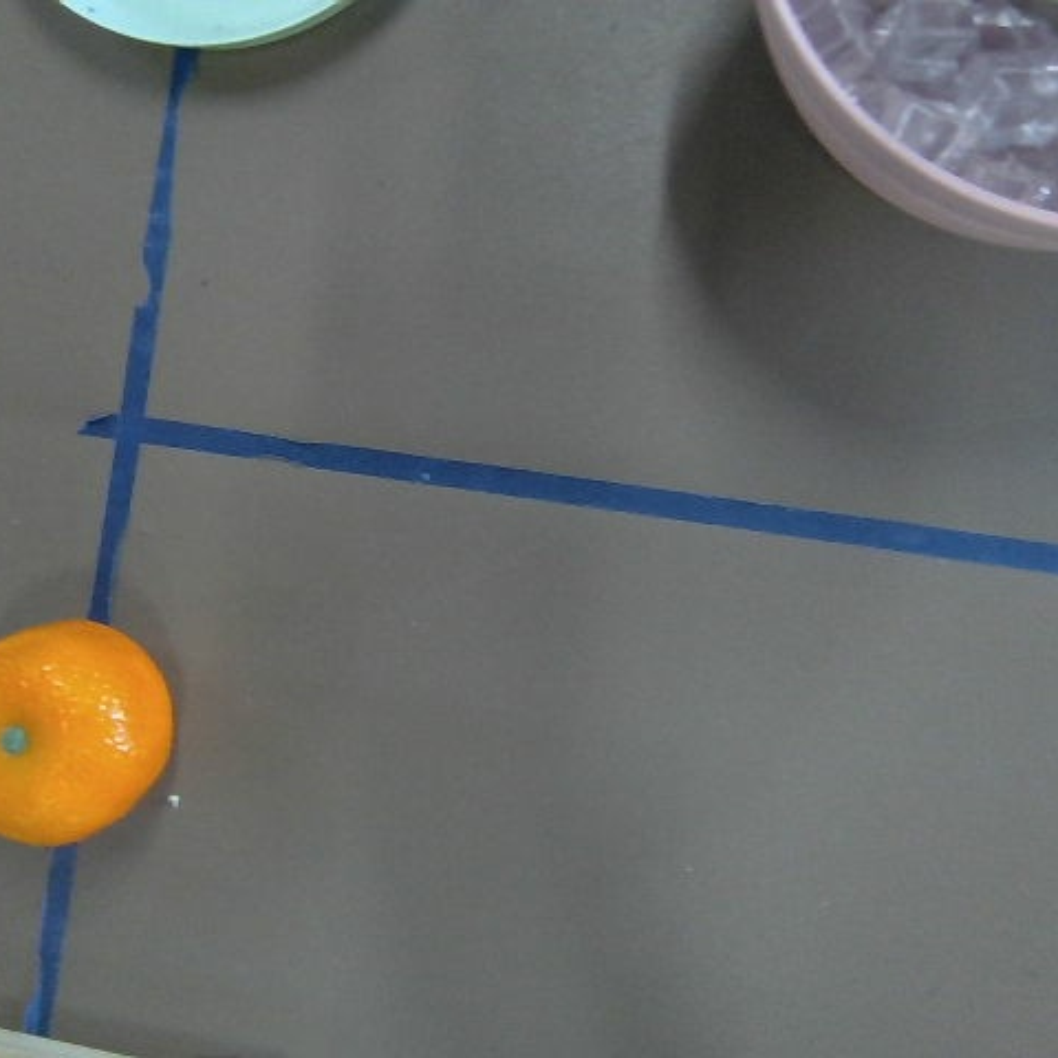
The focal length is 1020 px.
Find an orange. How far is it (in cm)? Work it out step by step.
Location: (56, 715)
Endpoints: (8, 637), (103, 827)
Apparent span = √((103 - 8)² + (827 - 637)²) = 212 px
Actual span ≈ 6.9 cm
Depth = focal length × actual span / apparent span = 1020 × 6.9 / 212 = 33.2 cm
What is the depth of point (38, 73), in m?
0.388
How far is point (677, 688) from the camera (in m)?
0.357
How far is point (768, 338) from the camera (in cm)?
35.6
